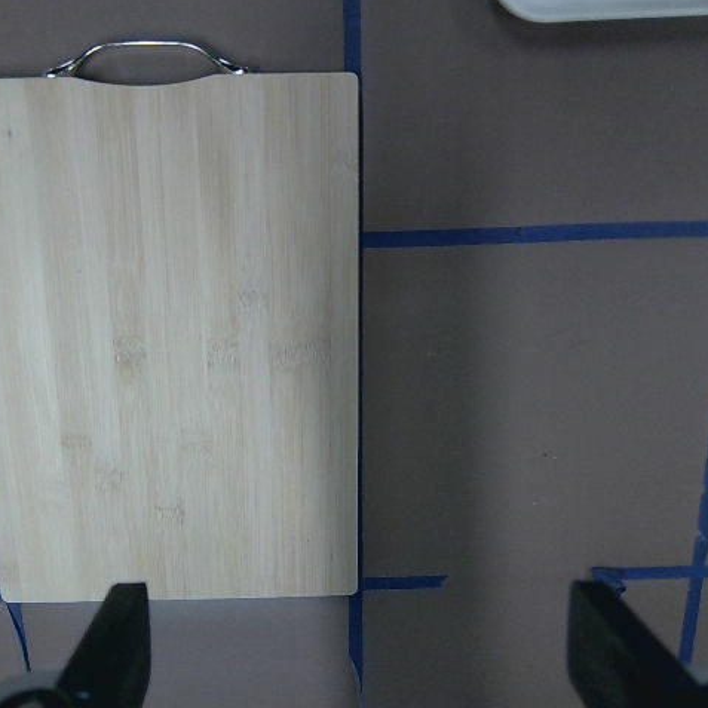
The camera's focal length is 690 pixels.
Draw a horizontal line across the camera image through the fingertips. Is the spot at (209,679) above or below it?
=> The spot at (209,679) appears below the fingertips in the camera image.
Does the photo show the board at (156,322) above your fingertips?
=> Yes.
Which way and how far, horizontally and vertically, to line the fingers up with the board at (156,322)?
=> Jog 4.0 inches to the left and 1.9 inches up.
